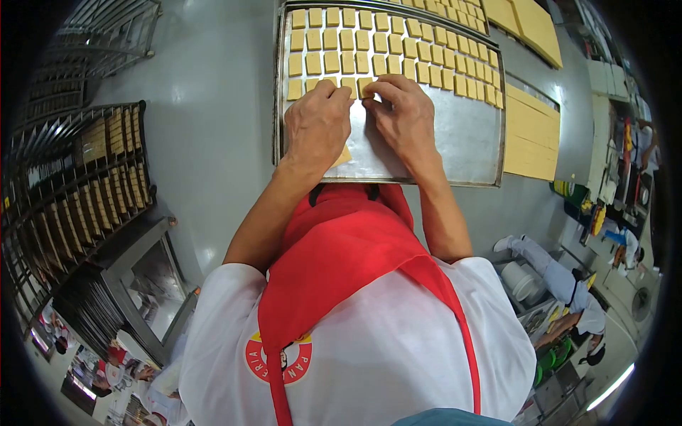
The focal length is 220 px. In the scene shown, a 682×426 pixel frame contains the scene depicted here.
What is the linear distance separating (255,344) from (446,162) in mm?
403

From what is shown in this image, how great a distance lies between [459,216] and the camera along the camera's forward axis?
32.6 cm

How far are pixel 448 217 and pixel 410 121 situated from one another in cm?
16.3

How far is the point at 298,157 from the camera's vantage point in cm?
27.3

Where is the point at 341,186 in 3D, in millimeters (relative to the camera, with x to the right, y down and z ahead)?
(18, -74, 485)

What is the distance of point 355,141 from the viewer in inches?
13.22

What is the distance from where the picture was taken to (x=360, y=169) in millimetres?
356

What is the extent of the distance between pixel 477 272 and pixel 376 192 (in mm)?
275

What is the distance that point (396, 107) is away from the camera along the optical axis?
244mm

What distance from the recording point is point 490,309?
21.4cm

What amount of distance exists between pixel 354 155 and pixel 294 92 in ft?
0.46

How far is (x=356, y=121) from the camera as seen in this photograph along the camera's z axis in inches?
12.72

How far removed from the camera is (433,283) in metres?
0.20

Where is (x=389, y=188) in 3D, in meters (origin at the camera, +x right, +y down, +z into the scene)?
(0.150, -0.086, 0.574)

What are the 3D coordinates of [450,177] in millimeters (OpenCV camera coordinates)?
(221, -80, 365)

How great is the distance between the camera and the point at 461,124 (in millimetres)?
329
